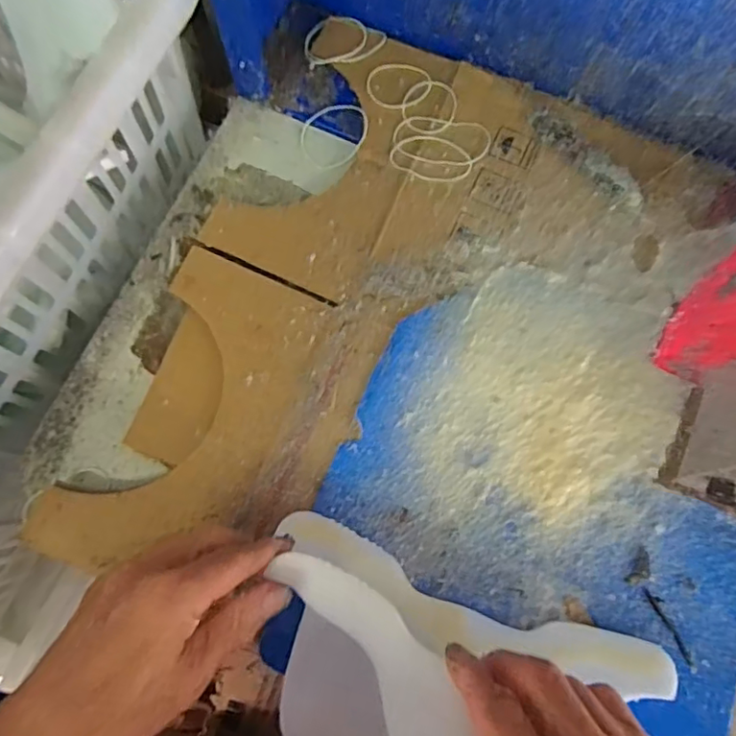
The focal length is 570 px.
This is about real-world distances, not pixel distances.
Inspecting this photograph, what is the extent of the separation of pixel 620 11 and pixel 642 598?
15.91 inches

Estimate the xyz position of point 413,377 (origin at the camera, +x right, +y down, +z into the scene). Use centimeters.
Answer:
(3.3, 0.7, 41.9)

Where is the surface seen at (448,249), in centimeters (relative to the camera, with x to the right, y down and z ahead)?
(6.4, -9.4, 45.1)

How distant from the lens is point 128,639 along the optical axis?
0.850 feet

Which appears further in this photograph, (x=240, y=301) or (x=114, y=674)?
(x=240, y=301)

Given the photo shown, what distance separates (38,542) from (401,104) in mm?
432

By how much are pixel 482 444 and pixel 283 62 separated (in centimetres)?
37.1

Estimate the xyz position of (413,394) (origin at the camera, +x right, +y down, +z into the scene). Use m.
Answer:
(0.033, 0.019, 0.416)

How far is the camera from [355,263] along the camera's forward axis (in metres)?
0.45

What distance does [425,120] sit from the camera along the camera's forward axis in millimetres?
478

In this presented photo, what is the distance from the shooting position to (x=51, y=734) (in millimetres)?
243

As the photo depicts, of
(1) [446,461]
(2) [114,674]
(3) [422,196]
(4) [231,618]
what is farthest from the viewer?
(3) [422,196]

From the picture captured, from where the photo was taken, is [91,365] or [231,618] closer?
[231,618]

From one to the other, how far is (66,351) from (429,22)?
1.324ft

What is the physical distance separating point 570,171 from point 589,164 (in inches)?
0.63

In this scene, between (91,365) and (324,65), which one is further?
(324,65)

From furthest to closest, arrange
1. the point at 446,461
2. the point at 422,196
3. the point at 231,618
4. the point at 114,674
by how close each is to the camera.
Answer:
1. the point at 422,196
2. the point at 446,461
3. the point at 231,618
4. the point at 114,674

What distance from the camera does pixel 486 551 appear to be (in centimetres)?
39.0

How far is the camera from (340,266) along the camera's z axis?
1.460ft

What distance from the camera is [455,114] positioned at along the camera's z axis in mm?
479

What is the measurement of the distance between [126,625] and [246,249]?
0.28m

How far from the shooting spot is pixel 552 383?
414 millimetres

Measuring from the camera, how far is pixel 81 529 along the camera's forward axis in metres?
0.39
